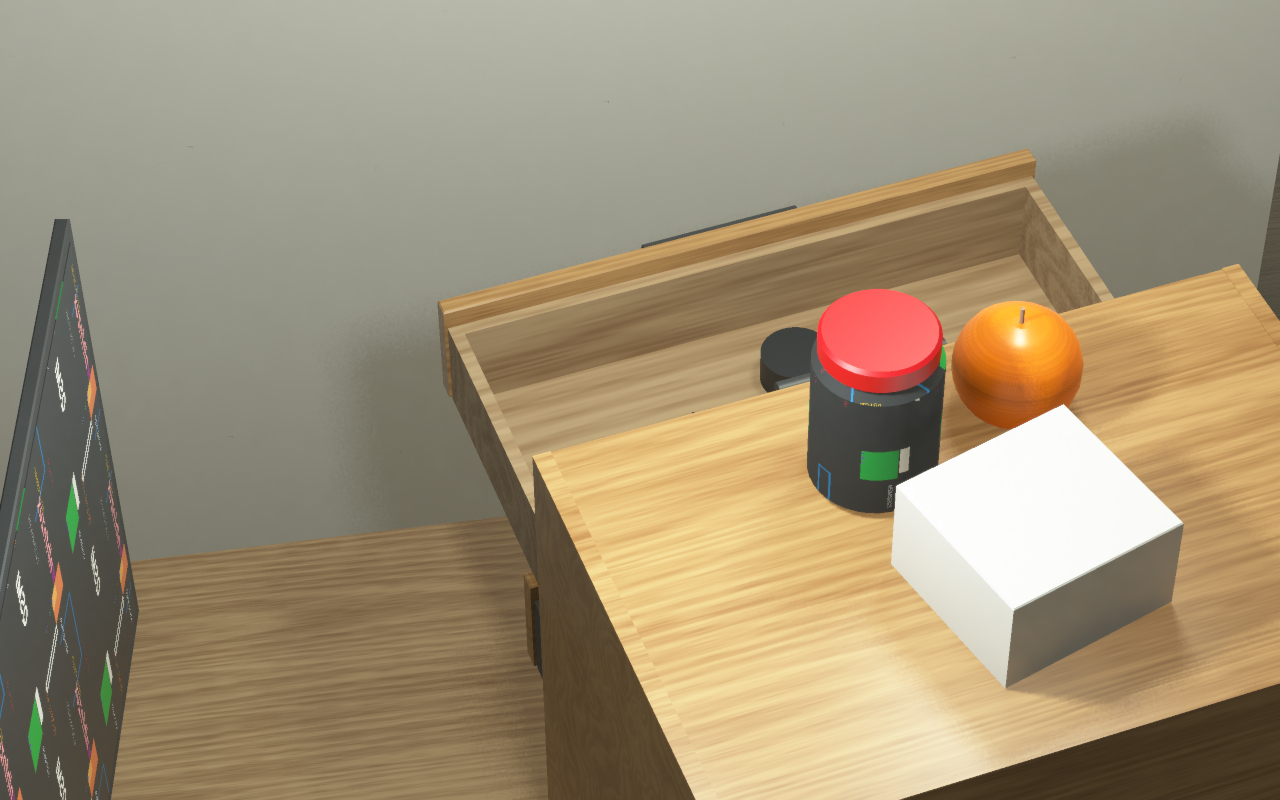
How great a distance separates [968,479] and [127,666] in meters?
0.55

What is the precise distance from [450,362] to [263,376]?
524 millimetres

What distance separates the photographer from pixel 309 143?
7.775 feet

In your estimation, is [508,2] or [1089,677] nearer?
[1089,677]

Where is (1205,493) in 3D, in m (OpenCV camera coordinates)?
(0.294, 0.049, 1.762)

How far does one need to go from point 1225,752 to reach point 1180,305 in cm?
27.9

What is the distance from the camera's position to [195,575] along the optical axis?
2.20 meters

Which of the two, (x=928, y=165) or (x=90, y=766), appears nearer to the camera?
(x=90, y=766)

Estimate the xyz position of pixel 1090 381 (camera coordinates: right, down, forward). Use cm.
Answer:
(24.2, -1.0, 182.0)

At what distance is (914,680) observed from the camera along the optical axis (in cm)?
167.7

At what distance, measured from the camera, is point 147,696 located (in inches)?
83.70

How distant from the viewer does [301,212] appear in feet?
7.92

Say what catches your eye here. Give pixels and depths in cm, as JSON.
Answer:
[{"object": "jar", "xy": [874, 398], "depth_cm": 169.0}]

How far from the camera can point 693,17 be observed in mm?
2342

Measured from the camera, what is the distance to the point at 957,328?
2.09 meters

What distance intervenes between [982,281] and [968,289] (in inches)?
0.46

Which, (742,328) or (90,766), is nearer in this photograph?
(90,766)

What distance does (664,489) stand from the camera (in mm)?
1768
